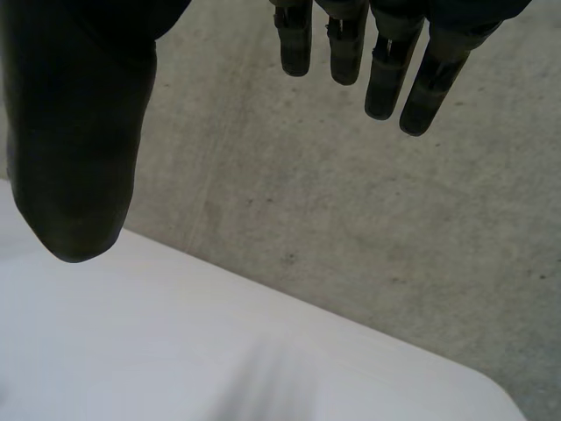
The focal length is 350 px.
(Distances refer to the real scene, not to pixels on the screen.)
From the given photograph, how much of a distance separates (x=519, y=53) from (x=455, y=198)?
0.821 feet

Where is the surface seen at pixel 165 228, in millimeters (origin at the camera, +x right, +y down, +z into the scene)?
(-258, 48, 793)

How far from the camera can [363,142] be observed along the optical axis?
0.64 meters

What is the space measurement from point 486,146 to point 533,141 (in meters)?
0.07

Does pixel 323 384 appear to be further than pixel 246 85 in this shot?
No

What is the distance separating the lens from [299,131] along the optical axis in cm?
67.3

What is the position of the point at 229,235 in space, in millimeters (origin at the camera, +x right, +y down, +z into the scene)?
(-104, 60, 748)

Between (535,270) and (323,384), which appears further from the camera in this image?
(535,270)

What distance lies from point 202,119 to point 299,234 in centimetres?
31.6

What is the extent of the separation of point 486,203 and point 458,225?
61 mm

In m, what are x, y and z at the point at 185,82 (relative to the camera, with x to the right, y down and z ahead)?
(-0.194, -0.263, 0.726)

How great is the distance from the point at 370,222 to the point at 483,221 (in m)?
0.19

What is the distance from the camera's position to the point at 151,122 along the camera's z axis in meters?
0.77

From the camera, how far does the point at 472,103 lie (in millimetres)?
578

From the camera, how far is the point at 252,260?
2.428 feet

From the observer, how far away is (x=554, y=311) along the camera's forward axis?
597 mm

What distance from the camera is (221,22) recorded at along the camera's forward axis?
26.80 inches

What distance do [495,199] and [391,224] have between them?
0.589 ft

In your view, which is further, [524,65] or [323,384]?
[524,65]

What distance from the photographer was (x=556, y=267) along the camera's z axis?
58.5 cm

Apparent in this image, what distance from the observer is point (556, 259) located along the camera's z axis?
0.58 meters
